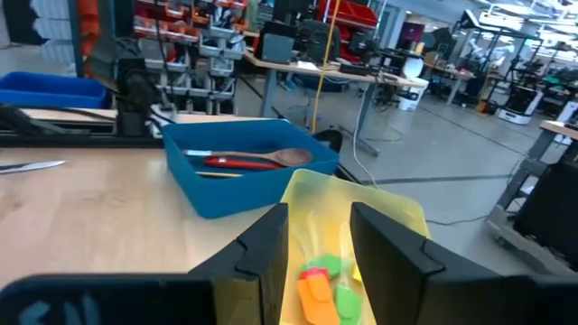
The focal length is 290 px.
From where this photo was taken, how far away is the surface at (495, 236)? 2.15 meters
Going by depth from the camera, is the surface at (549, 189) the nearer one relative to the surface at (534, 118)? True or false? true
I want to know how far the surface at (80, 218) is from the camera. 0.35 meters
